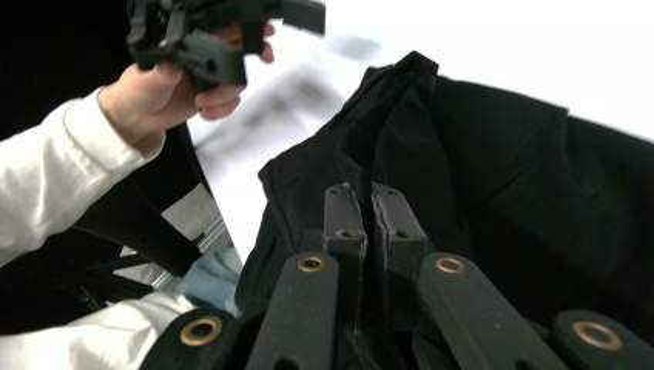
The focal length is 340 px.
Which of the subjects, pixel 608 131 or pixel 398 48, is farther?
pixel 398 48

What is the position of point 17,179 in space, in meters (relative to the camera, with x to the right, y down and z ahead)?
(-0.295, -0.005, 0.318)

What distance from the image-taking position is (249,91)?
409 mm

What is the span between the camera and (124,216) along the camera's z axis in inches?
18.06

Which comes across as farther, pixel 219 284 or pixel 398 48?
pixel 219 284

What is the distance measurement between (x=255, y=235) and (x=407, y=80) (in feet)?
0.529

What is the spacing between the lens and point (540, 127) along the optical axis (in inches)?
6.84

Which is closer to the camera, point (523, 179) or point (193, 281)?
point (523, 179)

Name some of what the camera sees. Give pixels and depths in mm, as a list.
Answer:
- cloth (500, 168): 175 mm

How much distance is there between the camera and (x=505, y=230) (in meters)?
0.161

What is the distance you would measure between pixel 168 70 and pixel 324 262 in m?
0.226

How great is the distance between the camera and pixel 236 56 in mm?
193

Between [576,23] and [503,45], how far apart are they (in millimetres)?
38

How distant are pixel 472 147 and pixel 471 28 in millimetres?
110

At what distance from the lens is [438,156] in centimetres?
18.8

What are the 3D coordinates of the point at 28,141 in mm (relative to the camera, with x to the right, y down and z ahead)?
(-285, -42, 319)

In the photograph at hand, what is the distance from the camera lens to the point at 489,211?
0.551 feet

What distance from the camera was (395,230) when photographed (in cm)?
7.9
